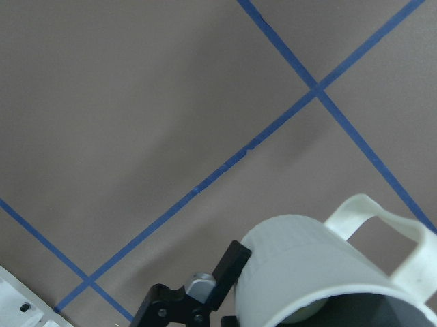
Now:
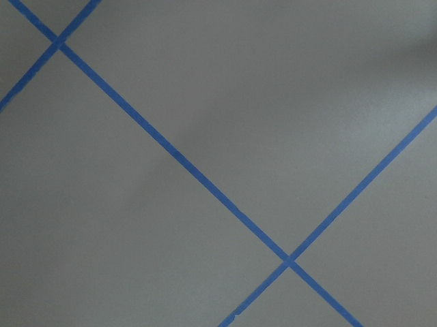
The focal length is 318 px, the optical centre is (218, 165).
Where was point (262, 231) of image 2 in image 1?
[289, 49]
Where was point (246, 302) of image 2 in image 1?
[262, 136]
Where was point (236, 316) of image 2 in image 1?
[249, 151]
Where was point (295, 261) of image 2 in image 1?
[323, 90]
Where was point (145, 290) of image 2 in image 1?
[149, 111]
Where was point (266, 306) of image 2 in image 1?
[284, 142]
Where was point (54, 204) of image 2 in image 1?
out of view
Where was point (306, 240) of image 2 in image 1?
[342, 64]
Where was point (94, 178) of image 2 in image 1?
out of view
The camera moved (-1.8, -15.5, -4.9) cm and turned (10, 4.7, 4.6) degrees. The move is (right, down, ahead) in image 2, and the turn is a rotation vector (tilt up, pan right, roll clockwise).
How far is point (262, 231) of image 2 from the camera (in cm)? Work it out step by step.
Same point in image 1: (289, 49)
Lens distortion: small
Without the rotation = (289, 49) rotated by (-10, -4.7, -4.6) degrees = (253, 106)
Parallax in y = 106 - 231 = -125 px
Pixels from centre = 106 - 165 = -59 px
Depth = (focal length × move down - pixels from centre × move ahead) / parallax = (318 × (-15.5) - (-59) × (-4.9)) / (-125) = (-4929 - 289.1) / (-125) = -5218.1 / (-125) = 41.7 cm
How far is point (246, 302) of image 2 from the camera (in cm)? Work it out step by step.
Same point in image 1: (262, 136)
Lens distortion: small
Without the rotation = (262, 136) rotated by (-10, -4.7, -4.6) degrees = (235, 189)
Parallax in y = 189 - 302 = -113 px
Pixels from centre = 189 - 165 = 24 px
Depth = (focal length × move down - pixels from centre × move ahead) / parallax = (318 × (-15.5) - 24 × (-4.9)) / (-113) = (-4929 - (-117.6)) / (-113) = -4811.4 / (-113) = 42.6 cm
